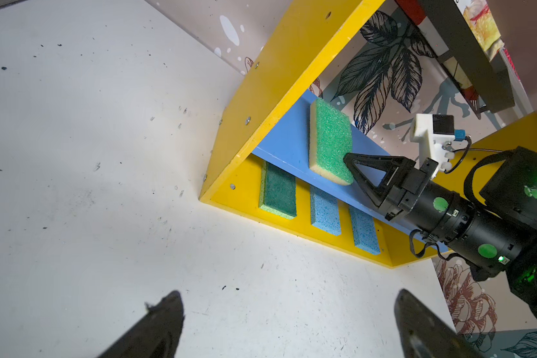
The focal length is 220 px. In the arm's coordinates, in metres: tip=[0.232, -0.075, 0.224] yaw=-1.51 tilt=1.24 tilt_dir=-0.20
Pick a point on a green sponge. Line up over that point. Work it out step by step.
Green sponge: pixel (329, 127)
Going straight down, the gripper lands at: (154, 340)
Gap right in the picture ≈ 0.119 m
Gap up in the picture ≈ 0.243 m
Picture right, in the arm's axes = (cos(yaw), sin(yaw)) = (cos(-1.51), sin(-1.51)) = (0.061, -0.998)
Picture up, in the arm's axes = (-sin(yaw), cos(yaw)) = (0.998, 0.061)
Move = gap right · picture right + gap up · picture up = 0.119 · (0.061, -0.998) + 0.243 · (0.998, 0.061) = (0.250, -0.104) m
Goal = tip + move = (0.232, -0.075) + (0.250, -0.104) = (0.482, -0.179) m
Length of the move = √(0.250² + (-0.104)²) = 0.271 m
Already lined up (within 0.02 m)? 0.271 ≥ 0.02, so no
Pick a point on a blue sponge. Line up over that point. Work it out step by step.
Blue sponge: pixel (325, 207)
Going straight down, the gripper lands at: (154, 340)
Gap right in the picture ≈ 0.251 m
Gap up in the picture ≈ 0.228 m
Picture right, in the arm's axes = (cos(yaw), sin(yaw)) = (cos(-1.51), sin(-1.51)) = (0.061, -0.998)
Picture up, in the arm's axes = (-sin(yaw), cos(yaw)) = (0.998, 0.061)
Move = gap right · picture right + gap up · picture up = 0.251 · (0.061, -0.998) + 0.228 · (0.998, 0.061) = (0.243, -0.237) m
Goal = tip + move = (0.232, -0.075) + (0.243, -0.237) = (0.475, -0.312) m
Length of the move = √(0.243² + (-0.237)²) = 0.339 m
Already lined up (within 0.02 m)? 0.339 ≥ 0.02, so no
